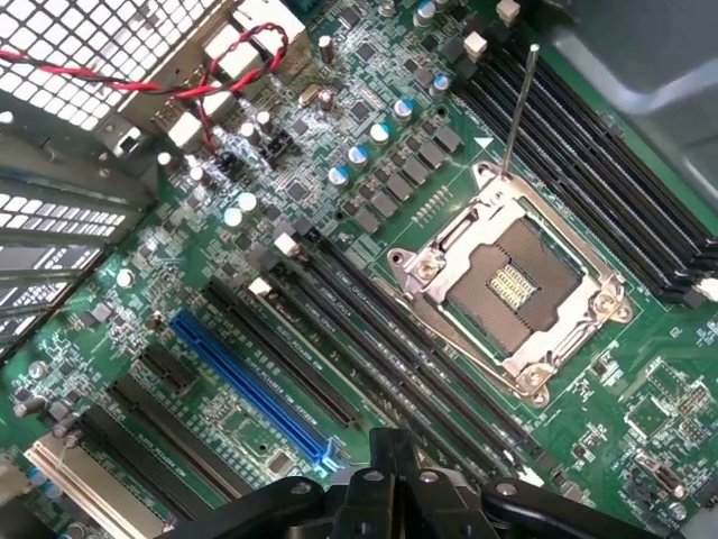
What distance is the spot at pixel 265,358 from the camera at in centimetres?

Approximately 20.4 cm.

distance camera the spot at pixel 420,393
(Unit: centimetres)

20.2 cm, roughly.

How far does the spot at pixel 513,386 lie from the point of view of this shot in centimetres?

I'd say 19.9 cm.

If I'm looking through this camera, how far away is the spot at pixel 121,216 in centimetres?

Close to 18.4 cm.

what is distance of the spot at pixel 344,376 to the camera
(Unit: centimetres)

Roughly 20.5 cm from the viewpoint.

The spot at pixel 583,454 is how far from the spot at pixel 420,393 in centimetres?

Looks like 8.6 cm.

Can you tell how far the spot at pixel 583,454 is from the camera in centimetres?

20.9 cm.

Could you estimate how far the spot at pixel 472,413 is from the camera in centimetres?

Maybe 20.5 cm.

